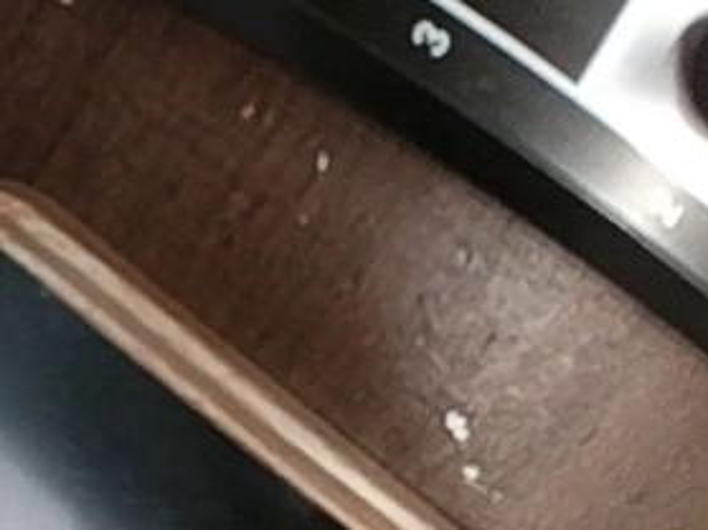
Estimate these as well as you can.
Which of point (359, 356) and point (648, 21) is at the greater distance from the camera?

point (359, 356)

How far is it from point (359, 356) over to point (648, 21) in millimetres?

53

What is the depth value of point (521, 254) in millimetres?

106

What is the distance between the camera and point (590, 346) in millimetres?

110

